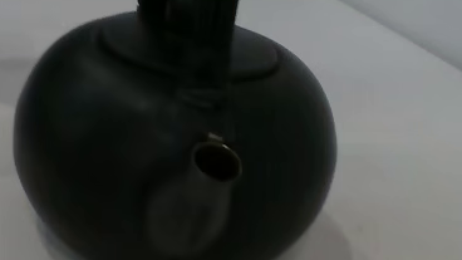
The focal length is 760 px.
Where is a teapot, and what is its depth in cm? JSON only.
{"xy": [104, 157], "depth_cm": 27.0}
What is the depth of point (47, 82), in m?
0.293
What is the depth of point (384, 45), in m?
0.628
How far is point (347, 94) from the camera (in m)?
0.524
